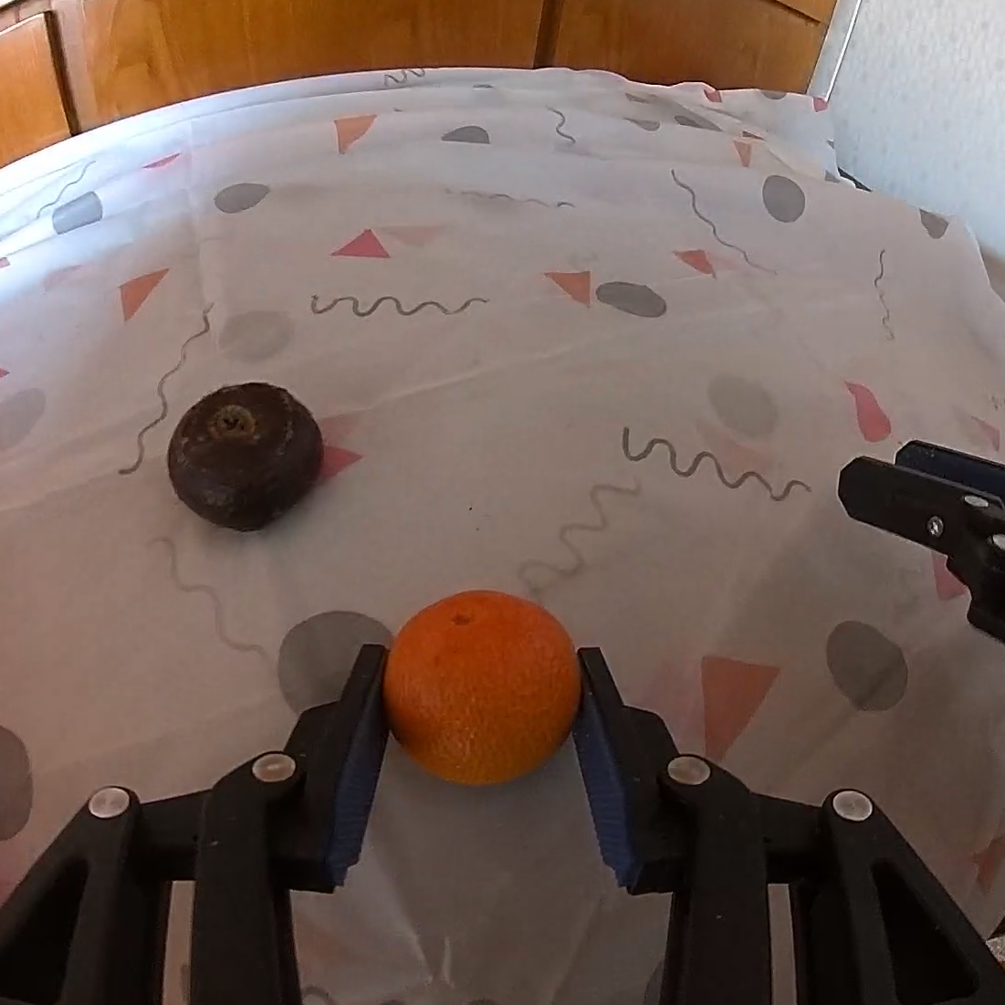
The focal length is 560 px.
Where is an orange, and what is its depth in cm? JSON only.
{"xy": [480, 685], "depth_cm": 9.5}
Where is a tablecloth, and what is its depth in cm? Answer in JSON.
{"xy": [574, 389], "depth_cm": 18.8}
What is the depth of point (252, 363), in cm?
18.1
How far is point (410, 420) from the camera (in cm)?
17.3
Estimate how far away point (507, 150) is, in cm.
28.8
